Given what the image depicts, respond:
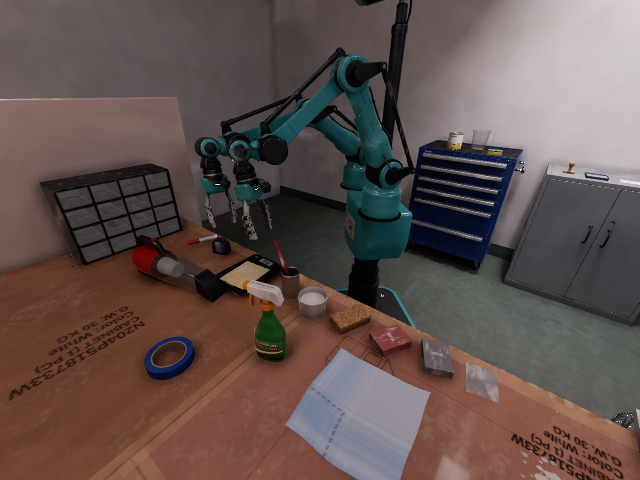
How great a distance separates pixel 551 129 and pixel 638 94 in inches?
17.49

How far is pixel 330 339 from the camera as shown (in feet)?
2.632

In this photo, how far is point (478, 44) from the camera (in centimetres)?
219.3

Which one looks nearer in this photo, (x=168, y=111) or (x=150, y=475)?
(x=150, y=475)

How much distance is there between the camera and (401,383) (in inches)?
26.96

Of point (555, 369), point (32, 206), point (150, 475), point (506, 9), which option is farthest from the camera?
point (506, 9)

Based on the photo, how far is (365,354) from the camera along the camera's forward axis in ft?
2.491

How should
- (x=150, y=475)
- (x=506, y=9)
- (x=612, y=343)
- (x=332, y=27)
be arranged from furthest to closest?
(x=332, y=27), (x=506, y=9), (x=612, y=343), (x=150, y=475)

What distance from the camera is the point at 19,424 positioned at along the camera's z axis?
0.588m

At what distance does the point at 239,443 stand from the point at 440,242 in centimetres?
229.5

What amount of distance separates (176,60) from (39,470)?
9.765ft

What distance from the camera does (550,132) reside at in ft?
6.985

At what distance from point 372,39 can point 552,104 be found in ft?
5.226

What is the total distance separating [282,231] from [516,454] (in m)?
2.675

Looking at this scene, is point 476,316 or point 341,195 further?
point 341,195

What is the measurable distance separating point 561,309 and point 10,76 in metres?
4.033

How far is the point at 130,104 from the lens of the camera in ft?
3.960

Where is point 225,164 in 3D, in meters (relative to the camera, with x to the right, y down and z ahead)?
(-1.089, -0.870, 3.277)

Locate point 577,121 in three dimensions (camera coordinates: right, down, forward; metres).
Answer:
(1.830, -0.842, 2.021)

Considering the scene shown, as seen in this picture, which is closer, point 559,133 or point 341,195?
point 559,133

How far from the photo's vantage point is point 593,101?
6.360 ft

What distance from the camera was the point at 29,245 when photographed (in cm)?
108.5

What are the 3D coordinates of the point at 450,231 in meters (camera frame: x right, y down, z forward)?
(1.081, -0.070, 2.355)
